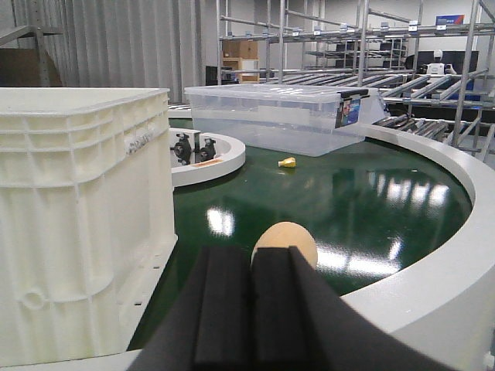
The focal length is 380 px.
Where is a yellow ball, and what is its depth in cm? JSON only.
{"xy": [285, 239], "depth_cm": 43.7}
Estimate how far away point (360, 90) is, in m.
1.20
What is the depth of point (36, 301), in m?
0.30
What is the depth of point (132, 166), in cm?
39.7
